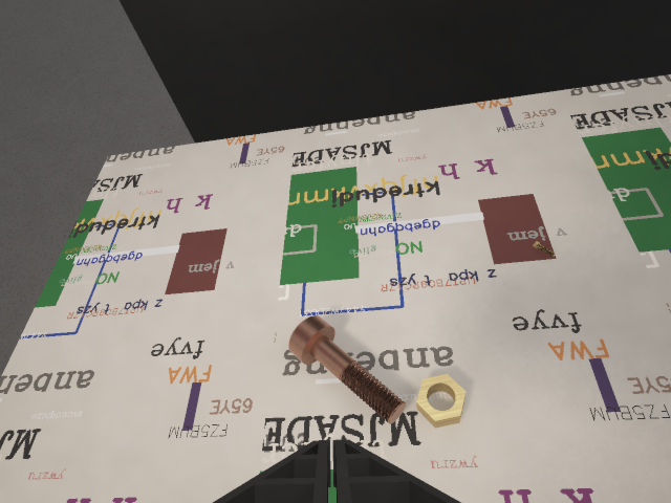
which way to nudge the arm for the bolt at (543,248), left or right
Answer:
right
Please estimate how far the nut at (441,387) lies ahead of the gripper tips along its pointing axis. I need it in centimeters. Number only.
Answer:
12.8
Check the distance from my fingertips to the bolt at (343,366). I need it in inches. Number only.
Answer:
5.2
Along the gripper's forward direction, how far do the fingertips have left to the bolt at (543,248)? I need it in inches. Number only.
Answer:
6.9
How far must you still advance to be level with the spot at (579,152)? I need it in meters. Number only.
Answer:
0.230
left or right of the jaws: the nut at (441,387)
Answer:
right
